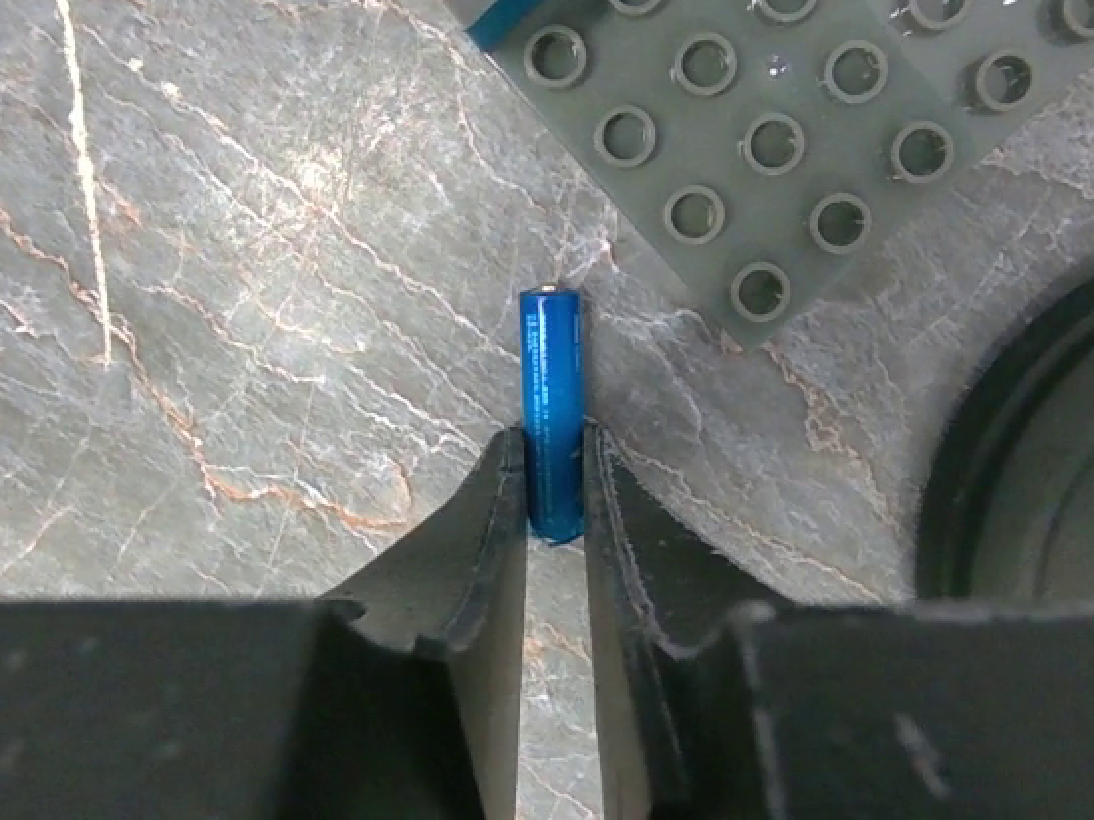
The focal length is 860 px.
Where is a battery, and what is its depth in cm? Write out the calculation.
Pixel: (552, 378)
Edge pixels: (549, 284), (557, 542)
Apparent size = √((557 − 549)² + (542 − 284)²) = 258 px
Actual size ≈ 4.5 cm
Distance from the camera = focal length × actual size / apparent size = 860 × 4.5 / 258 = 15.0 cm
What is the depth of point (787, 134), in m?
0.134
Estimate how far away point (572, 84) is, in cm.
13.3
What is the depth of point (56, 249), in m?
0.150
